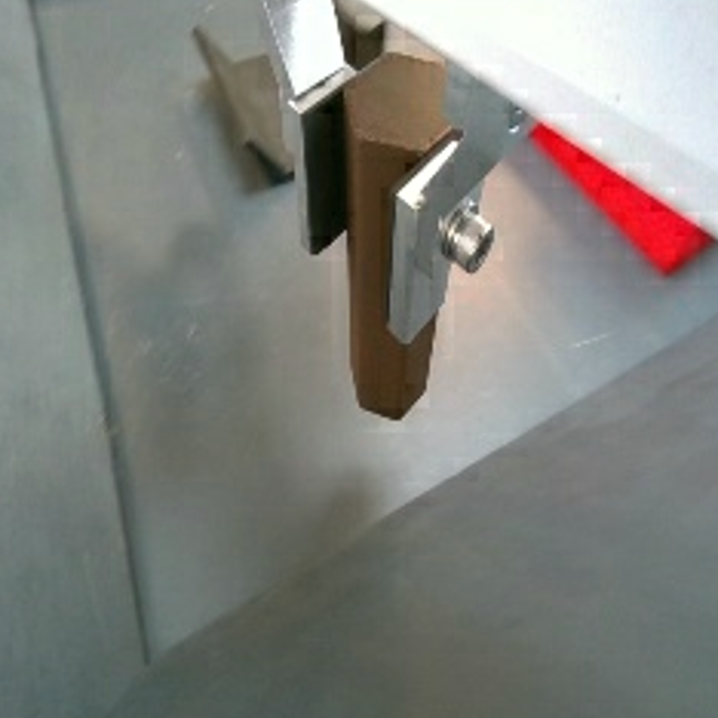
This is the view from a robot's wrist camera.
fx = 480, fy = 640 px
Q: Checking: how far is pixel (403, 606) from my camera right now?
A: approx. 17.6 cm
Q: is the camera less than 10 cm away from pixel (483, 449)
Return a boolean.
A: false
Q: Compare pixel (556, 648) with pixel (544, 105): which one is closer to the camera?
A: pixel (544, 105)
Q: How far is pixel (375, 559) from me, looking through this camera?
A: approx. 21.0 cm
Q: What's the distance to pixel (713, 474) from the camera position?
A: approx. 17.9 cm
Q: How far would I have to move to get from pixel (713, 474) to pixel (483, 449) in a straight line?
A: approx. 10.8 cm
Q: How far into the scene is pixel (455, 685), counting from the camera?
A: approx. 13.9 cm
